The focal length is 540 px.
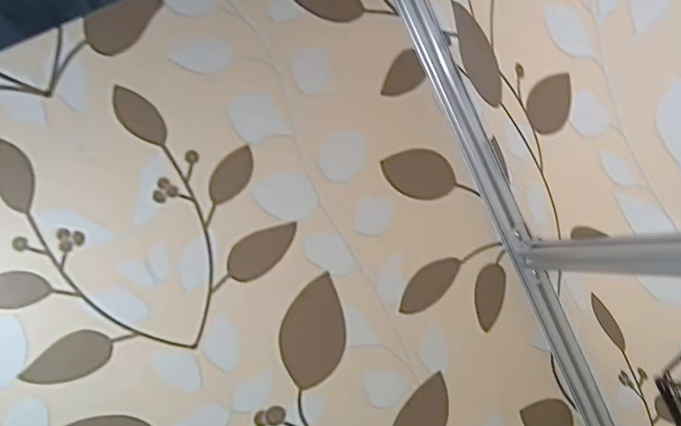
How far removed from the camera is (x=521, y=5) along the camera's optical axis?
595 millimetres

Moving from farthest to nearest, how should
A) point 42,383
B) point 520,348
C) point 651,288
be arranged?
point 520,348
point 42,383
point 651,288

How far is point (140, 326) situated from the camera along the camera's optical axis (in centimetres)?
74.7

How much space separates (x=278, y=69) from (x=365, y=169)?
172 mm

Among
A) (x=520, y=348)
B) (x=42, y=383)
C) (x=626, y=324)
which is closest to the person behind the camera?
(x=626, y=324)

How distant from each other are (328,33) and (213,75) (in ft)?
0.548

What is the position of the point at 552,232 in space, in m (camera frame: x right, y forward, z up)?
(0.300, 0.727, -0.026)

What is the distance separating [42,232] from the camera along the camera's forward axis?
74.2 cm

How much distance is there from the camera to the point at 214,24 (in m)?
0.790

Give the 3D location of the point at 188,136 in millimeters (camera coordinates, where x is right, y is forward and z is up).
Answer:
(-192, 775, 89)

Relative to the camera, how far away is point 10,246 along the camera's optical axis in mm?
737

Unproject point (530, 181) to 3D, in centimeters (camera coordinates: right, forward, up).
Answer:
(26.5, 72.5, 3.9)

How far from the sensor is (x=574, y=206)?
0.646 meters

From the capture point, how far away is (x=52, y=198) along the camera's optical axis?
0.747 m

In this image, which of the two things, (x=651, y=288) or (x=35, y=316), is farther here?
(x=35, y=316)

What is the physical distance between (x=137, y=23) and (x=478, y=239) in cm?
53.6

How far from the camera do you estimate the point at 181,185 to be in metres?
0.768

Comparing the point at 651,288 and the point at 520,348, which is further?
the point at 520,348

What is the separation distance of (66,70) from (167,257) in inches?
9.66

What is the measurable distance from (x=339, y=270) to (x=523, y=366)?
32.8 cm

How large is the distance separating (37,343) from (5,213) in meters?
0.155

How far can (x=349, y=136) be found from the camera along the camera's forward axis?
803mm

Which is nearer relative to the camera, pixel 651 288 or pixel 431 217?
pixel 651 288
